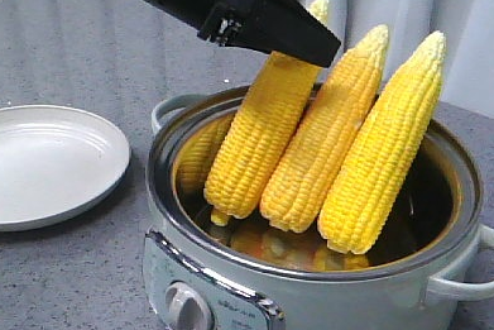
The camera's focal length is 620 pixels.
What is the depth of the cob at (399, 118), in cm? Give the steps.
Actual size: about 18.3 cm
Edges: (336, 249), (441, 33)
Size in the image = sqrt((441 - 336)^2 + (249 - 33)^2) = 240 px
Depth = focal length * actual size / size in the image = 620 * 18.3 / 240 = 47.3 cm
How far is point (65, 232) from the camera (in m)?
0.567
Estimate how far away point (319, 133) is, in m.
0.485
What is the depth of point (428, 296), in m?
0.397
